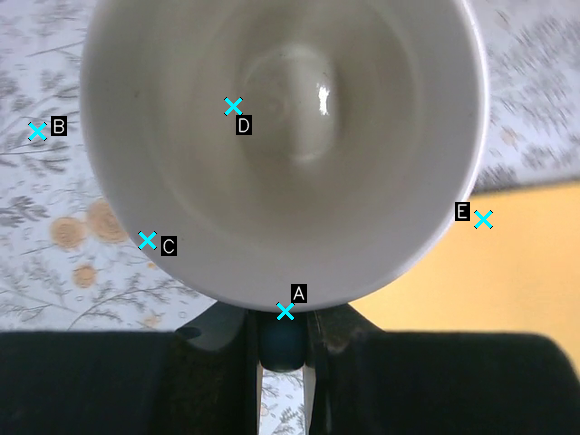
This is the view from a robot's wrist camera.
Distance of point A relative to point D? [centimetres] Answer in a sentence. Point A lies at a distance from point D of about 8.2 cm.
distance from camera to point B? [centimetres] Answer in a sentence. Point B lies at roughly 27.8 cm from the camera.
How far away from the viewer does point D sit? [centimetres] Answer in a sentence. The photo places point D at a depth of 13.1 cm.
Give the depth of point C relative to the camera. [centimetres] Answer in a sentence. The estimated depth of point C from the camera is 8.1 cm.
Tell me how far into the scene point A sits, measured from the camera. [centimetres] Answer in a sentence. The distance between the camera and point A comes out to 8.5 cm.
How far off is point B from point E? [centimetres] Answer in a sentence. Point B lies at a distance from point E of about 35.9 cm.
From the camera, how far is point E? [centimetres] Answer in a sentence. Relative to the camera, point E sits at a depth of 27.3 cm.
